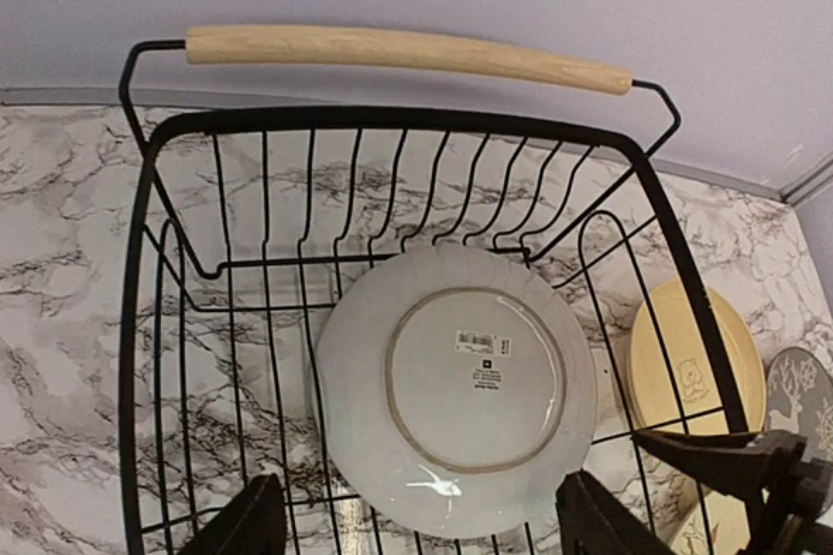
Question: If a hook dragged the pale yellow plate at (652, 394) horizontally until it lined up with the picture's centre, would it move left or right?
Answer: left

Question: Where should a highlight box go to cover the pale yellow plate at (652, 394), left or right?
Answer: right

